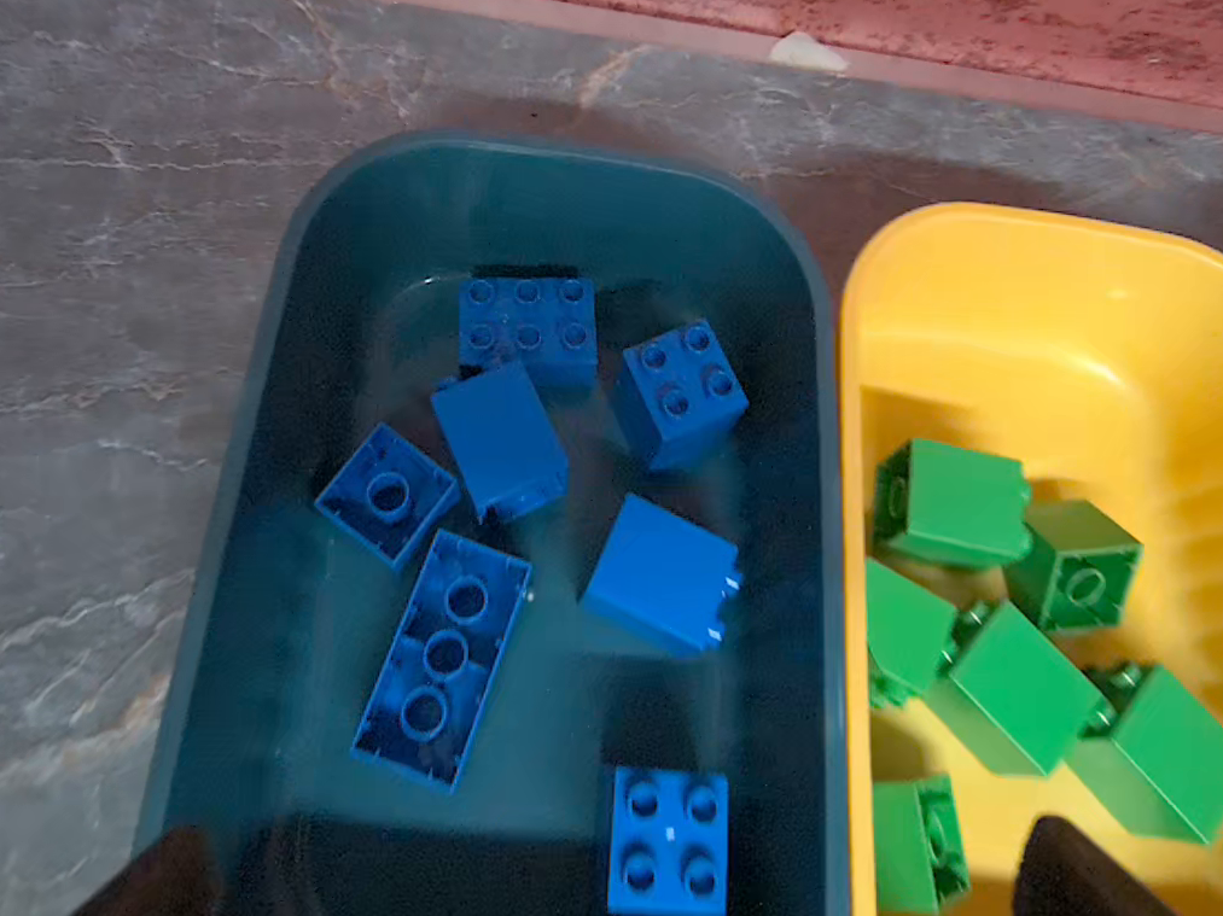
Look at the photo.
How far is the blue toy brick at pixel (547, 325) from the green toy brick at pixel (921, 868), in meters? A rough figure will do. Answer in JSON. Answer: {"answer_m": 0.19}
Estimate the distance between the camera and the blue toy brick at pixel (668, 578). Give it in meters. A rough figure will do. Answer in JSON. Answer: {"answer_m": 0.25}
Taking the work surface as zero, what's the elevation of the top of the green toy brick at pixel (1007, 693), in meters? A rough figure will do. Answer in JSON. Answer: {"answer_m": 0.03}
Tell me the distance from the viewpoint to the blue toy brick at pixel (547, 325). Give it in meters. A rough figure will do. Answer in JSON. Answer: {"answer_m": 0.29}
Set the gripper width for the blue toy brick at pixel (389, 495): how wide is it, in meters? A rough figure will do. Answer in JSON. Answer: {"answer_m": 0.03}
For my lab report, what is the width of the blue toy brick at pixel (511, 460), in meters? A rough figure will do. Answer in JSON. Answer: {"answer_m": 0.03}
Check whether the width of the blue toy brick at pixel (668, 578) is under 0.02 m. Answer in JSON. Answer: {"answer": false}
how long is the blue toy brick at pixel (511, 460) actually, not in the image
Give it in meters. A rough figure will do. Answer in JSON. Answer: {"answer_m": 0.04}
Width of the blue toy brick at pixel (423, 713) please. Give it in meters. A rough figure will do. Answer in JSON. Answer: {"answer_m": 0.03}
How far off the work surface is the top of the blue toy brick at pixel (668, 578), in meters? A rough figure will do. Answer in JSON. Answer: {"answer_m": 0.03}
